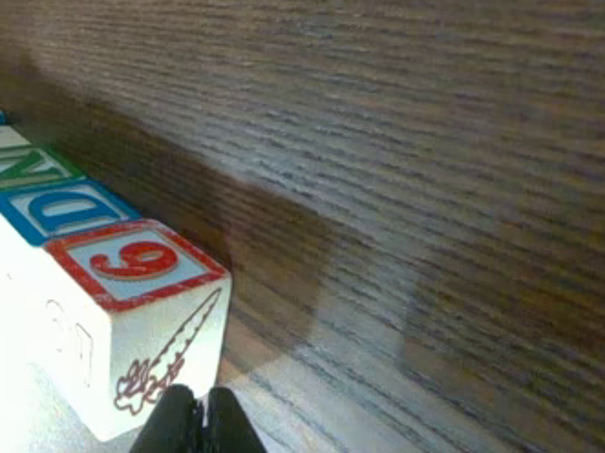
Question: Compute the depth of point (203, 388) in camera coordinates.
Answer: 13.0 cm

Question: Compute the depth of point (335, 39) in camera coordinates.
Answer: 9.5 cm

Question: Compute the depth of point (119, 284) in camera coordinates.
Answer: 11.0 cm

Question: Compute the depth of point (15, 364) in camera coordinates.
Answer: 22.7 cm

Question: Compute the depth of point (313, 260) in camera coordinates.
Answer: 10.7 cm

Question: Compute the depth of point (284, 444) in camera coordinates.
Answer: 12.2 cm

